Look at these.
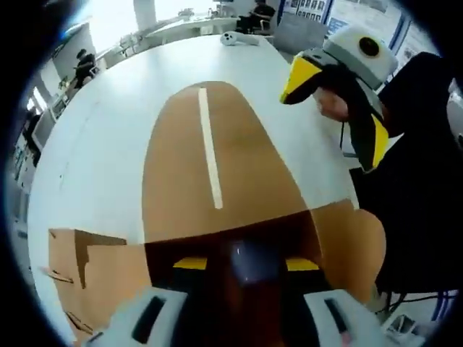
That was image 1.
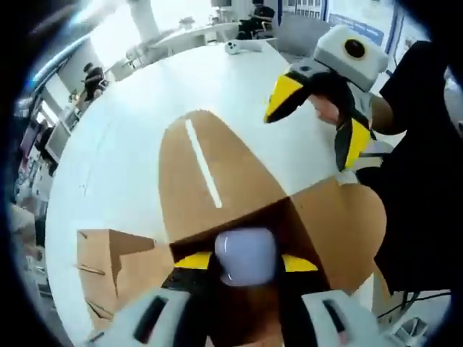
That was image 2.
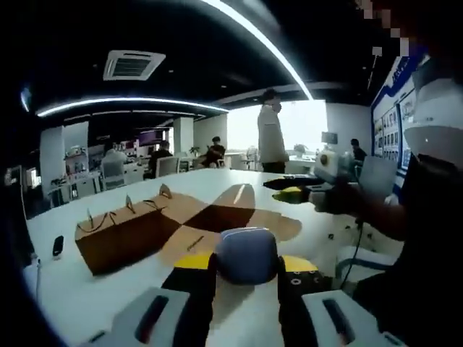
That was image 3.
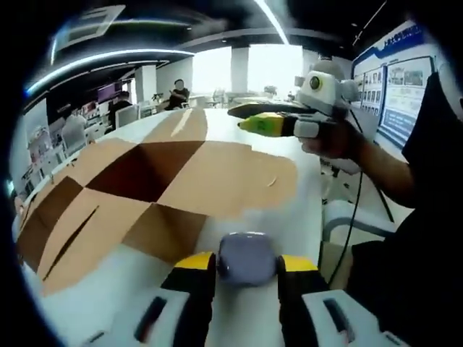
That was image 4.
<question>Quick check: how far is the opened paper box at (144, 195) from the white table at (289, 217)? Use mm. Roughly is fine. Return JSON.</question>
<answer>{"answer_mm": 187}</answer>
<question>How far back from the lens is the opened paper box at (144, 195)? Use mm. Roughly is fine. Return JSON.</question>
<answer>{"answer_mm": 167}</answer>
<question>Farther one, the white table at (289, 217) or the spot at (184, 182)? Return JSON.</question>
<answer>{"answer": "white table at (289, 217)"}</answer>
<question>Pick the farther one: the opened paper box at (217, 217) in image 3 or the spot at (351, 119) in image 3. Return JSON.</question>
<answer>{"answer": "spot at (351, 119) in image 3"}</answer>
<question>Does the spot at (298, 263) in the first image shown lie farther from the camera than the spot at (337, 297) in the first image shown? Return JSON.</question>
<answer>{"answer": true}</answer>
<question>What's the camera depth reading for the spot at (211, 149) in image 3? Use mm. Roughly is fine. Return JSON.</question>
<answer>{"answer_mm": 3710}</answer>
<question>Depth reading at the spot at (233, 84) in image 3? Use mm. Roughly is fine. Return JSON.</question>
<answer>{"answer_mm": 3262}</answer>
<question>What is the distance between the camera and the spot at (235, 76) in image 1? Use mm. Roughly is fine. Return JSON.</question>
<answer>{"answer_mm": 262}</answer>
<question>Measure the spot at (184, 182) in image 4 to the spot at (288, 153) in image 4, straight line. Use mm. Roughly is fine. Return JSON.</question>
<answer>{"answer_mm": 294}</answer>
